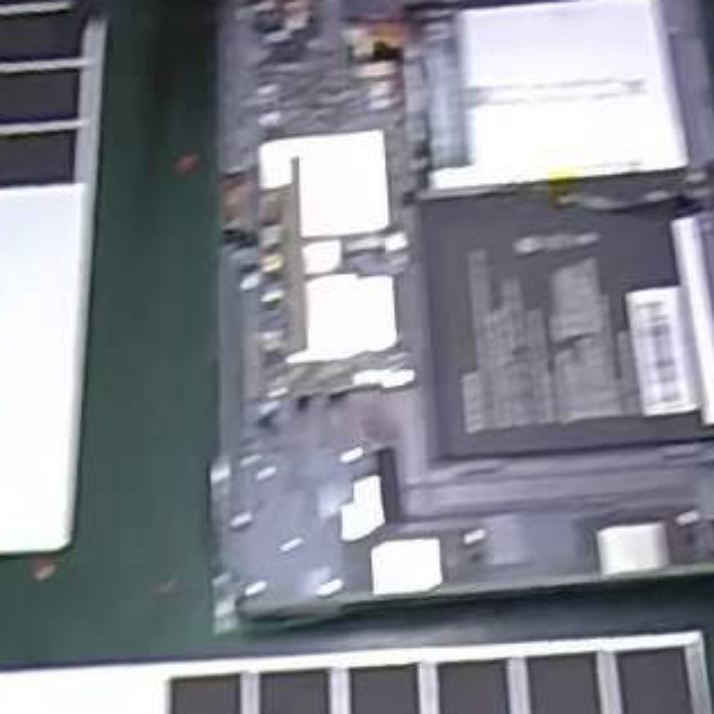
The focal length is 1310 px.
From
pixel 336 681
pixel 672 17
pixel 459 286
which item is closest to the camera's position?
pixel 336 681

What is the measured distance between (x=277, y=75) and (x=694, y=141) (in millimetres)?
148

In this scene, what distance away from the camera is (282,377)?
1.378ft

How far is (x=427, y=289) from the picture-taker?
16.90 inches

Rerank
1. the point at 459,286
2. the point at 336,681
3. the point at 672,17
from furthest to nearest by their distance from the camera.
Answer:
the point at 672,17, the point at 459,286, the point at 336,681

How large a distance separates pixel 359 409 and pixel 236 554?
0.060 meters

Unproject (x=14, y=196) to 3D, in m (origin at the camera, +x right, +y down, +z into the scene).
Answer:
(-0.121, -0.057, 0.480)

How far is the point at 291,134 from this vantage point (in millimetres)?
459

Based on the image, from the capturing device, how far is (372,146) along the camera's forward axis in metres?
0.459

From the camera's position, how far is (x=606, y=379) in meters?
0.406

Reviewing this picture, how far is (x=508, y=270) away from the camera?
427 millimetres

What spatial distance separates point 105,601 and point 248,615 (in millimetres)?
49

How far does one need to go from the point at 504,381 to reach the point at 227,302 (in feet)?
0.315

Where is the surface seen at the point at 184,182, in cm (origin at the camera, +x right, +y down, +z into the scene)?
(-6.1, -6.1, 47.5)

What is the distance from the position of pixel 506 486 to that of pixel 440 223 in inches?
3.76

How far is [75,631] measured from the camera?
1.313 feet

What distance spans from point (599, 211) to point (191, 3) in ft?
0.637

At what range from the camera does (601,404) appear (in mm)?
403

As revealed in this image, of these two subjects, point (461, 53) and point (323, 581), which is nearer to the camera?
point (323, 581)

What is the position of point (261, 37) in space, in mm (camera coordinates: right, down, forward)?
(-33, -114, 481)

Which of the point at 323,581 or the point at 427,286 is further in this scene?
the point at 427,286

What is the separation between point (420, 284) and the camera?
43.1cm
